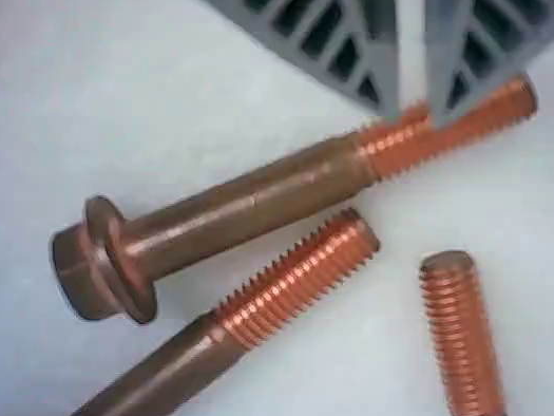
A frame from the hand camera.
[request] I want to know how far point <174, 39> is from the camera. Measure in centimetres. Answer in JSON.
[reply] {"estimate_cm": 20.5}
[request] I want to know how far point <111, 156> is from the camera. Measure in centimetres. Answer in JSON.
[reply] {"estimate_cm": 18.9}
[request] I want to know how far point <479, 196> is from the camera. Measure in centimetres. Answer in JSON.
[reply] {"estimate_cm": 17.5}
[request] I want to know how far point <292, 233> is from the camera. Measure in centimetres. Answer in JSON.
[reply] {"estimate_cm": 17.3}
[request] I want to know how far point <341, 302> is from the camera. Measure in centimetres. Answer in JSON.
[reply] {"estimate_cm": 16.5}
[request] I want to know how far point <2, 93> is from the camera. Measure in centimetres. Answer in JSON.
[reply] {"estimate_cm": 20.2}
